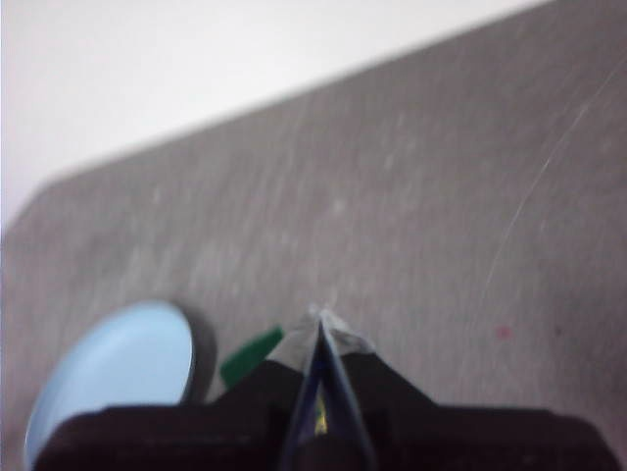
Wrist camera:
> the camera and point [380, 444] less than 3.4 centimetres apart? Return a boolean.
false
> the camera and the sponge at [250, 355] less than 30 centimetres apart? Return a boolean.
false
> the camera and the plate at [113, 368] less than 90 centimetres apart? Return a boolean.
true
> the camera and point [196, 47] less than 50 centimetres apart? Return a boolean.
false
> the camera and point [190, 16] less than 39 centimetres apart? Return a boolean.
false
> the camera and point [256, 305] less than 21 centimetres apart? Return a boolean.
false
